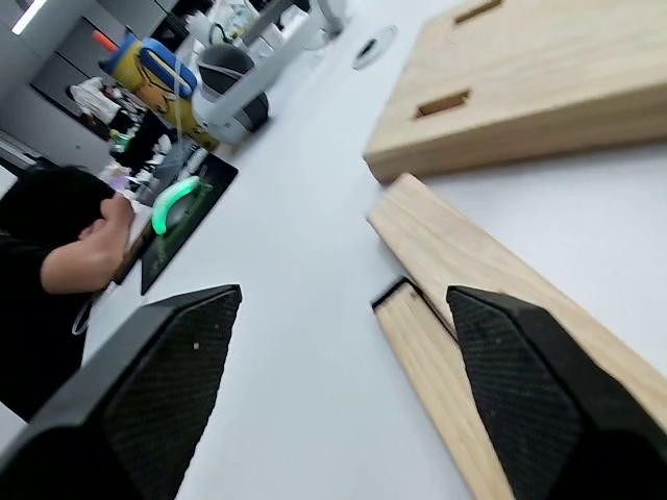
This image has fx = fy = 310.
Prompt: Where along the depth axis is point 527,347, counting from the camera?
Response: 5.8 cm

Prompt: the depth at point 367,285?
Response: 18.5 cm

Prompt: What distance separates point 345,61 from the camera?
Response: 39.5 cm

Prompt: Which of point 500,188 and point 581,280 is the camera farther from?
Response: Point 500,188

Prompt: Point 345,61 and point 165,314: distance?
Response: 42.9 cm

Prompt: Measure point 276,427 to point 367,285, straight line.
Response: 9.4 cm

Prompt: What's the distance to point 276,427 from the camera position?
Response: 17.5 cm

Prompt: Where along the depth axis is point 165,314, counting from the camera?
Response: 6.7 cm

